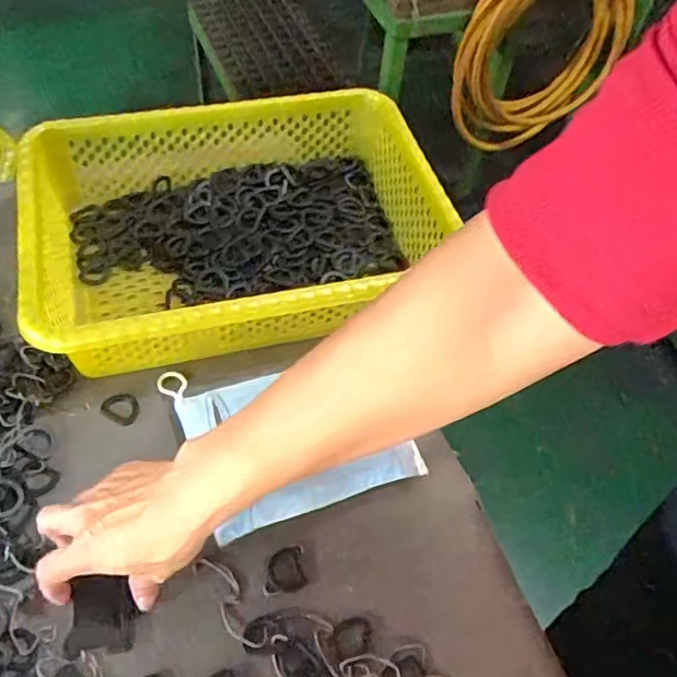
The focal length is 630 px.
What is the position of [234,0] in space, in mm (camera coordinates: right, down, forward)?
(-243, -787, 1468)

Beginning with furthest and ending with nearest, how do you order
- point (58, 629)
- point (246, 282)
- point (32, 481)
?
1. point (246, 282)
2. point (32, 481)
3. point (58, 629)

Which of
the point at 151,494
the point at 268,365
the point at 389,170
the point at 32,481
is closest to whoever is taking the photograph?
the point at 151,494

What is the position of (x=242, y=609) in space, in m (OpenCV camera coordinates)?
(-0.064, 0.181, 0.419)

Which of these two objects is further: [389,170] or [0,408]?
[389,170]

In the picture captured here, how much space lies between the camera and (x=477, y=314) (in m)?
0.284

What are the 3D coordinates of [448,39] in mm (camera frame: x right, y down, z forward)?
(211, -575, 1234)

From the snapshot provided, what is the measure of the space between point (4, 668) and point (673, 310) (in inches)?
16.65

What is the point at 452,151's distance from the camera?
1.420 m

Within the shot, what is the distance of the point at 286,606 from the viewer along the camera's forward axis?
0.424 meters

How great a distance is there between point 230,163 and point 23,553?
412 millimetres

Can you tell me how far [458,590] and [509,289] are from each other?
0.257 metres

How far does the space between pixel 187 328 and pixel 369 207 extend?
0.882ft

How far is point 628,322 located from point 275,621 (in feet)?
0.965

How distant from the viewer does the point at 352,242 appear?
2.033 ft

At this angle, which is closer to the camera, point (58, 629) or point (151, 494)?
point (151, 494)

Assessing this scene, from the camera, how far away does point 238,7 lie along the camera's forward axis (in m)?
1.476

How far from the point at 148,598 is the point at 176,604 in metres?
0.019

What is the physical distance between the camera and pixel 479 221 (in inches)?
11.38

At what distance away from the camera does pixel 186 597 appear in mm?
418

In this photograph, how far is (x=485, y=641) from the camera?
42.4 centimetres

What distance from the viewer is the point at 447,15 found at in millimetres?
1215

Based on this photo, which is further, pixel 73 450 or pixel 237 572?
pixel 73 450
